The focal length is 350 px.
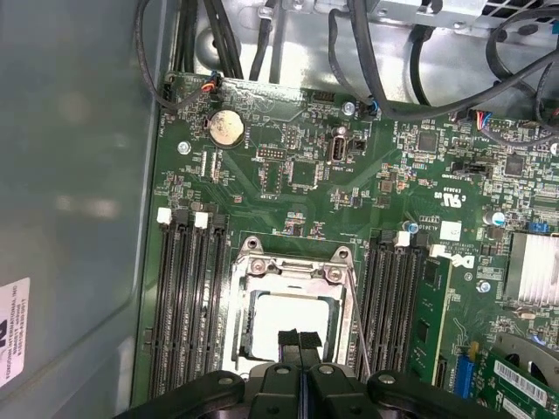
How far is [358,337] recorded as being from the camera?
217mm

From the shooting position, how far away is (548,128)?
213 millimetres

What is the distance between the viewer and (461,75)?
229 mm

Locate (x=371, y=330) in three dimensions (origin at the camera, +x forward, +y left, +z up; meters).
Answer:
(0.217, -0.058, -0.074)

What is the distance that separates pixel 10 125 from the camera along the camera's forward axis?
0.294 feet

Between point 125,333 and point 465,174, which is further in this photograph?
point 465,174

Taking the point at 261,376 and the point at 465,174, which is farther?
the point at 465,174

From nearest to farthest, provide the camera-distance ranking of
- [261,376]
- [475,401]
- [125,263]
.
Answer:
1. [261,376]
2. [125,263]
3. [475,401]

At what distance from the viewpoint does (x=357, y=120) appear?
0.213 m

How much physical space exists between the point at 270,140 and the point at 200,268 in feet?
0.291

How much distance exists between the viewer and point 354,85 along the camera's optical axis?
22.5cm

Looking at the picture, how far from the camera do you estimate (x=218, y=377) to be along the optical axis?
0.107 meters

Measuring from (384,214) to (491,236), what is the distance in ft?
0.230

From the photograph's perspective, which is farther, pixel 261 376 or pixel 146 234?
pixel 146 234

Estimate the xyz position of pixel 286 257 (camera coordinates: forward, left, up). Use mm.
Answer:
(209, -4, -27)

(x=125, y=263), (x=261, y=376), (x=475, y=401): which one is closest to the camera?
(x=261, y=376)

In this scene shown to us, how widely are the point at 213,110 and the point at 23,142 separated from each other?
0.118 metres

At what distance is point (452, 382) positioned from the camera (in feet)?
0.734

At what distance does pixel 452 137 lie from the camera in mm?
216

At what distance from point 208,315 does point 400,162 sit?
0.498ft

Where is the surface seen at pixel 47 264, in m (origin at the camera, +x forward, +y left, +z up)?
(0.114, 0.078, -0.017)

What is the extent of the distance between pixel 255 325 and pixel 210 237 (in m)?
0.059

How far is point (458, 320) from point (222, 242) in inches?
6.31
